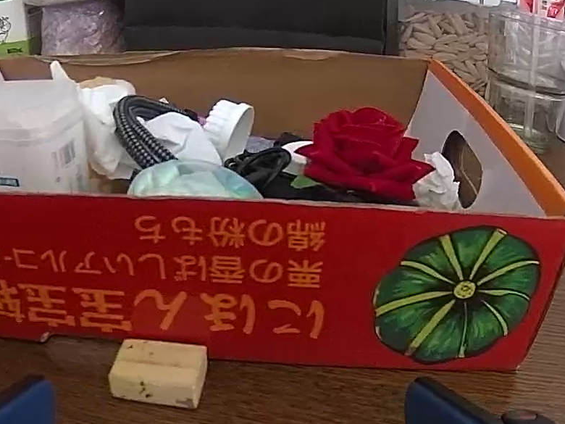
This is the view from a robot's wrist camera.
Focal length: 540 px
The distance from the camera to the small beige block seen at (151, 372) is 183 mm.
